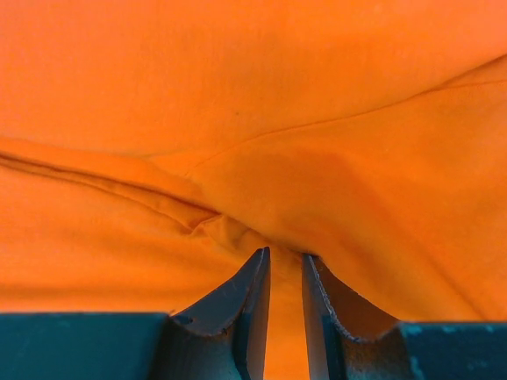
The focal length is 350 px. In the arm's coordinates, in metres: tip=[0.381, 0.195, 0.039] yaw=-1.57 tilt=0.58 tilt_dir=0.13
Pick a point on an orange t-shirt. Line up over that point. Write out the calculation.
Orange t-shirt: at (379, 136)
Spot straight below the gripper: (287, 245)
Gap right in the picture ≈ 0.038 m
Gap up in the picture ≈ 0.051 m
Picture right, in the arm's axes = (cos(yaw), sin(yaw)) = (cos(-1.57), sin(-1.57)) = (0.001, -1.000)
Picture up, in the arm's axes = (-sin(yaw), cos(yaw)) = (1.000, 0.001)
Move = gap right × picture right + gap up × picture up = 0.038 × (0.001, -1.000) + 0.051 × (1.000, 0.001) = (0.051, -0.038) m
Goal = tip + move = (0.381, 0.195) + (0.051, -0.038) = (0.432, 0.157) m
Length of the move = √(0.051² + (-0.038)²) = 0.064 m
Lined up before the move (within 0.02 m)? 0.064 ≥ 0.02, so no
